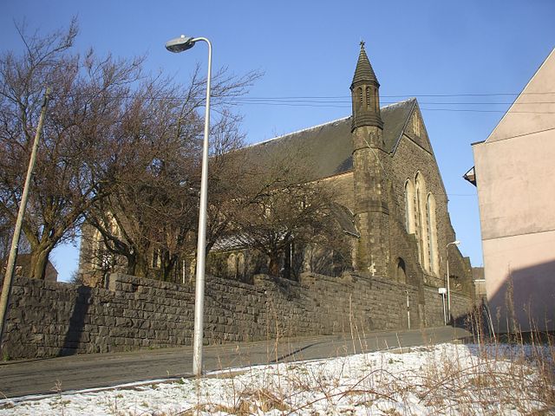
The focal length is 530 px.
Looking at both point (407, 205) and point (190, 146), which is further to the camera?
point (407, 205)

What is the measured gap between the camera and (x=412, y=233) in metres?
36.1

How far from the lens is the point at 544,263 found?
1449 centimetres

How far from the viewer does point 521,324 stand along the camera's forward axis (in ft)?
47.9

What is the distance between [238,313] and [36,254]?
6.69 metres

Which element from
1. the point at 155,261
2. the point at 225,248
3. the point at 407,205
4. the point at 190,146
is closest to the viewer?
the point at 190,146

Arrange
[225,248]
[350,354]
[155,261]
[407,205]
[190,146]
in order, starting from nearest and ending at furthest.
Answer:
[350,354] < [190,146] < [155,261] < [225,248] < [407,205]

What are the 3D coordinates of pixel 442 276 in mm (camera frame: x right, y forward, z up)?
(12790, 41219, -5338)

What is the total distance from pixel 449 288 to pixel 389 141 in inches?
463

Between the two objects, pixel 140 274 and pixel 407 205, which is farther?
pixel 407 205

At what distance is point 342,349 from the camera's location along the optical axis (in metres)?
11.8

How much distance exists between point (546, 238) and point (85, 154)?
13102 mm

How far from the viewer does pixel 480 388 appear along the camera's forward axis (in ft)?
19.2

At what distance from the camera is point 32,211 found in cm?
1580

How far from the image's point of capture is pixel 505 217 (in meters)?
15.4

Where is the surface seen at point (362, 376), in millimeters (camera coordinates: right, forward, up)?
(1102, 6941, -2199)

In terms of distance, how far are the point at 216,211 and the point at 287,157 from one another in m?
8.34

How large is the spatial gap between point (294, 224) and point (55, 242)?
11501 mm

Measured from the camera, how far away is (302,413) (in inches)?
201

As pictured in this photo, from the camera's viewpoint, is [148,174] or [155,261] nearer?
[148,174]

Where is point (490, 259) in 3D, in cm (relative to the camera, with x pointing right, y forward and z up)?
(615, 1537, -149)

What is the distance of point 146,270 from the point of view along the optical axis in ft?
57.1

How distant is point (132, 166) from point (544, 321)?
12.4 meters
